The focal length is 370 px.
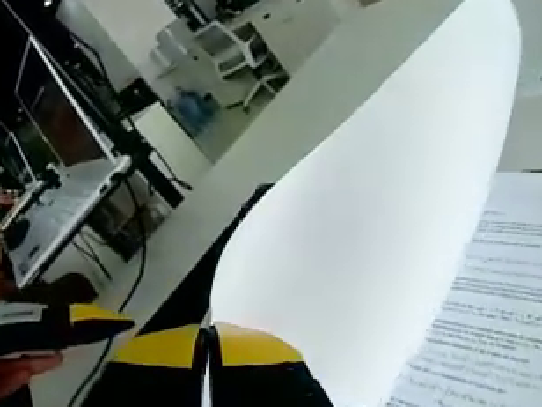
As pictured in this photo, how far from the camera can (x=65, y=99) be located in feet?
1.64

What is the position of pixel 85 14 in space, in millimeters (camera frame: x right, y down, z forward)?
(-2209, -2311, 3710)

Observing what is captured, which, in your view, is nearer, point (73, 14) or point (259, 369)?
point (259, 369)

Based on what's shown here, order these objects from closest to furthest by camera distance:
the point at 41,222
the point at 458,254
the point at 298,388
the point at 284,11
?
the point at 298,388
the point at 458,254
the point at 41,222
the point at 284,11

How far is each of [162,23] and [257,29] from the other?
79.77 inches

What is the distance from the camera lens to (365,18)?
874 mm

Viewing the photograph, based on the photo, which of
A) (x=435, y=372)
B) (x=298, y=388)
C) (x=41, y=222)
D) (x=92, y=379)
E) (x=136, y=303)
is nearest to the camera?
(x=298, y=388)

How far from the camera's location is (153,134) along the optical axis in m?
1.93

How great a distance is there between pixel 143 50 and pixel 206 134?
1.50 meters

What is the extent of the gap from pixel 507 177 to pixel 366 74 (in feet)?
1.32

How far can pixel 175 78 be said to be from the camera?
3.98 meters

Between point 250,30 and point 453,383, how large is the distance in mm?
3348

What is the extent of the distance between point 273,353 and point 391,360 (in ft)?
0.51

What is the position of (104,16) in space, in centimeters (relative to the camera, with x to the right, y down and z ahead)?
(-195.0, -226.2, 375.7)

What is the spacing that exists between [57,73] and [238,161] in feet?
1.12

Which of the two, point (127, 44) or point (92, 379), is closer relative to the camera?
point (92, 379)

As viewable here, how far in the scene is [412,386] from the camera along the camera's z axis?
0.632 feet

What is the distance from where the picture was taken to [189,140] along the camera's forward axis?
2.06 meters

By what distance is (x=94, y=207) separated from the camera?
509 mm

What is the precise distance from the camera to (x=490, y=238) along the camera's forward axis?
230 mm

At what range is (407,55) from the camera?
0.56 meters

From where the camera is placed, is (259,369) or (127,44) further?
(127,44)

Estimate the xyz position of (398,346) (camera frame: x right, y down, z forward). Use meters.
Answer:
(0.085, 0.091, 0.218)
